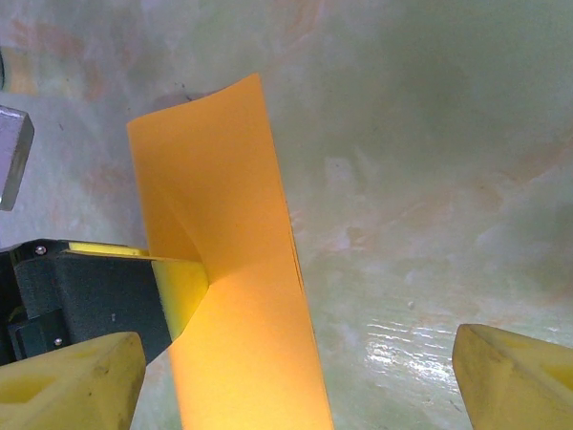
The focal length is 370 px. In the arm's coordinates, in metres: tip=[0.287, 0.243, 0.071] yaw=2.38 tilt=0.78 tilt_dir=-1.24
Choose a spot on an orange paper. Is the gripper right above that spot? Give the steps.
Orange paper: pixel (244, 355)
Where the gripper would land: (402, 285)
Error right in the picture: about -0.089 m
Error up in the picture: about -0.056 m
Picture right, in the arm's axes = (cos(yaw), sin(yaw)) = (cos(2.38), sin(2.38)) = (-0.724, 0.690)
Picture up, in the arm's axes = (-sin(yaw), cos(yaw)) = (-0.690, -0.724)
Move = error right * picture right + error up * picture up = -0.089 * (-0.724, 0.690) + (-0.056) * (-0.690, -0.724) = (0.103, -0.021) m
Target = tip + move = (0.287, 0.243) + (0.103, -0.021) = (0.390, 0.222) m
Length of the move = sqrt(0.103^2 + (-0.021)^2) = 0.105 m
Lined up (within 0.02 m)? 0.105 >= 0.02, so no
